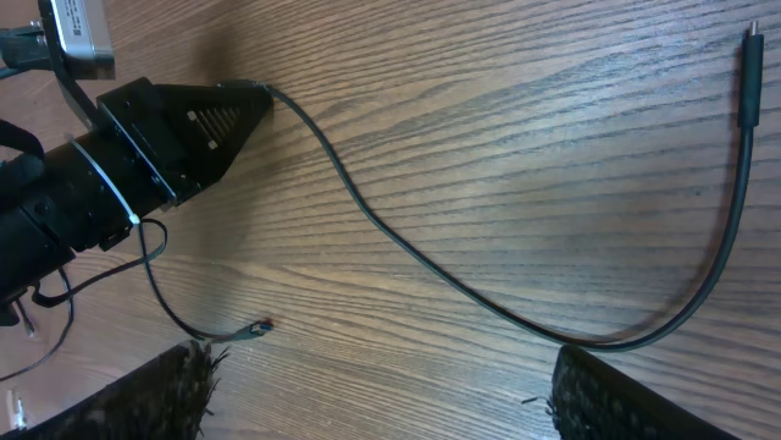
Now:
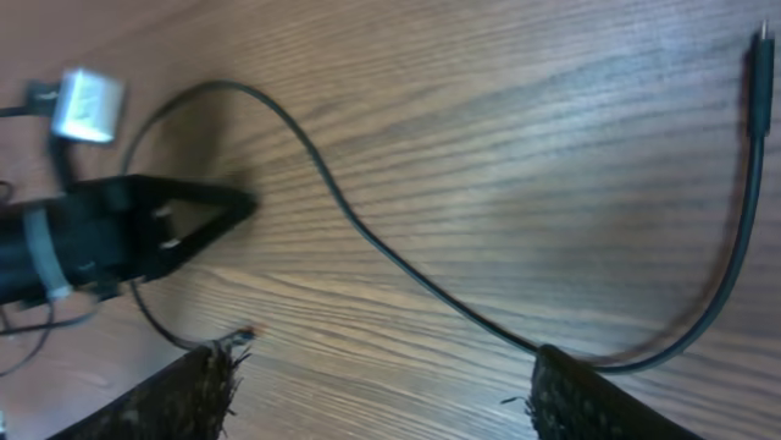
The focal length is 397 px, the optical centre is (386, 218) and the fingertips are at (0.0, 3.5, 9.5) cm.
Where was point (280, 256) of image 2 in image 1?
[296, 249]
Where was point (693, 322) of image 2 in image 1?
[686, 302]
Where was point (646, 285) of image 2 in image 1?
[645, 269]
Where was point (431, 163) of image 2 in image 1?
[441, 157]
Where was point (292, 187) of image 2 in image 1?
[307, 183]
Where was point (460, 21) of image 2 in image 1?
[467, 21]
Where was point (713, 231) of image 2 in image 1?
[707, 217]
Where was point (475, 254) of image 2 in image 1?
[484, 243]
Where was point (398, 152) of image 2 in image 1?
[409, 147]
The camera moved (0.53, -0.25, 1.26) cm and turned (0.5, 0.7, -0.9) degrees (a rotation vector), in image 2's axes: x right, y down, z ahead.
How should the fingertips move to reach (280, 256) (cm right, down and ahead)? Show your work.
Match in image 1: (296, 249)
Lens distortion: small, but the shift is too small to rely on once the turn is undone
Depth ≈ 29.9 cm
Right of the camera = (x - centre x) * depth / focal length = (280 - 386) * 29.9 / 397 = -8.0 cm
Down from the camera = (y - centre y) * depth / focal length = (256 - 218) * 29.9 / 397 = 2.9 cm
Offset = (right, down, depth) - fingertips = (-8.0, 2.9, 29.9) - (0.0, 3.5, 9.5) = (-8.0, -0.6, 20.4) cm
Between the fingers? no
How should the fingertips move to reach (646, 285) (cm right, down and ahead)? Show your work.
Match in image 1: (645, 269)
Lens distortion: small
Without the rotation = (645, 269) rotated by (-0.5, -0.7, 0.9) degrees = (638, 276)
Shift in y = 276 - 285 = -9 px, too small to triangulate
Depth ≈ 18.1 cm
Right of the camera = (x - centre x) * depth / focal length = (646 - 386) * 18.1 / 397 = 11.9 cm
Down from the camera = (y - centre y) * depth / focal length = (285 - 218) * 18.1 / 397 = 3.1 cm
Offset = (right, down, depth) - fingertips = (11.9, 3.1, 18.1) - (0.0, 3.5, 9.5) = (11.9, -0.4, 8.6) cm
Between the fingers? no
